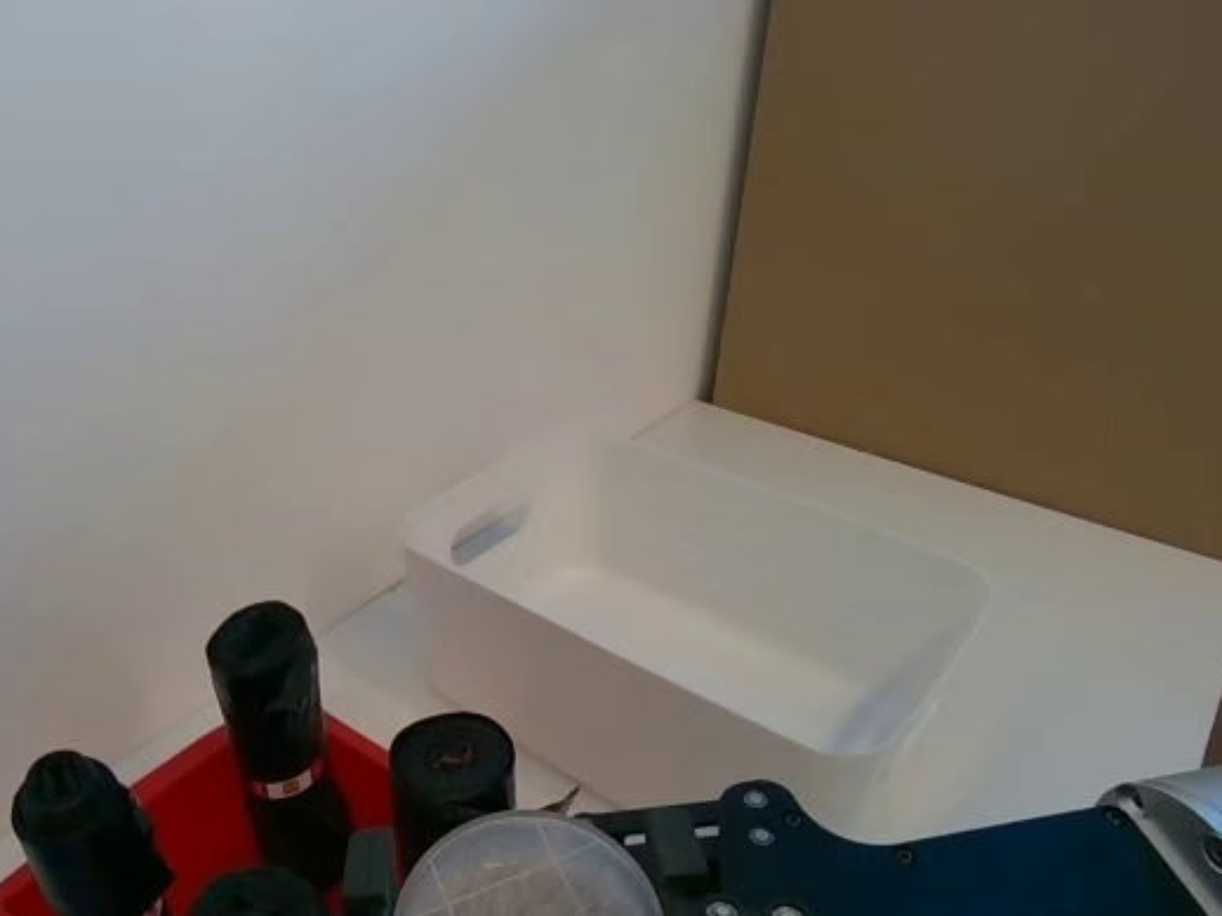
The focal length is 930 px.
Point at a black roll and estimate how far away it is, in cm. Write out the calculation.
Location: (450, 759)
Endpoints: (394, 795), (514, 786)
Apparent span = √((514 − 394)² + (795 − 786)²) = 120 px
Real span ≈ 4.2 cm
Depth = focal length × real span ÷ apparent span = 930 × 4.2 ÷ 120 = 32.5 cm
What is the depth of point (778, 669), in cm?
61.2
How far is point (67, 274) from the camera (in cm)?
42.4
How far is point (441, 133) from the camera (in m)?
0.571
